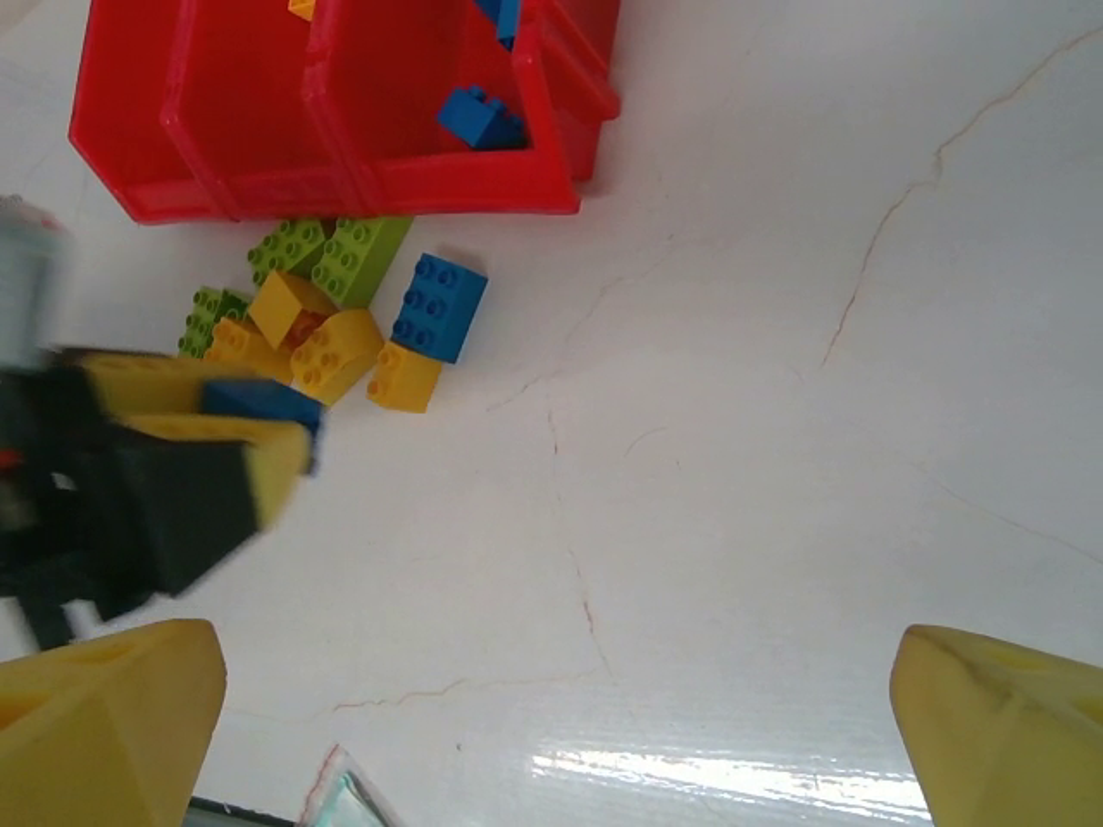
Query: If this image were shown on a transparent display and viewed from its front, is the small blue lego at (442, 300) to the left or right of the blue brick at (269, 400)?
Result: Right
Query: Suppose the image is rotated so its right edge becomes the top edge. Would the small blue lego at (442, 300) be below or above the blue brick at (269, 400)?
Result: Above
